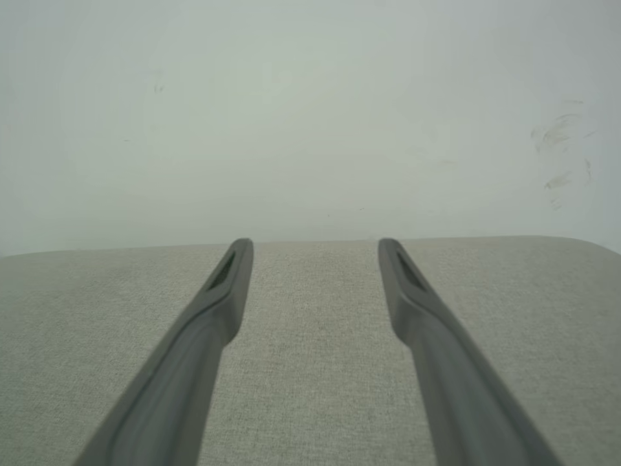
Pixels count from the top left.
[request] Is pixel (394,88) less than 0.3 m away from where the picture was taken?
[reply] No.
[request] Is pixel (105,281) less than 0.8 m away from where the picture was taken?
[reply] Yes.
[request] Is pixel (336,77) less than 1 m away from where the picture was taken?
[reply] Yes.
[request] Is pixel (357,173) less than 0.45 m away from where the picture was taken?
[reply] No.
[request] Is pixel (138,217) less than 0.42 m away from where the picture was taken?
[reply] No.
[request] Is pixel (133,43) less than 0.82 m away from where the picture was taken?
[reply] Yes.
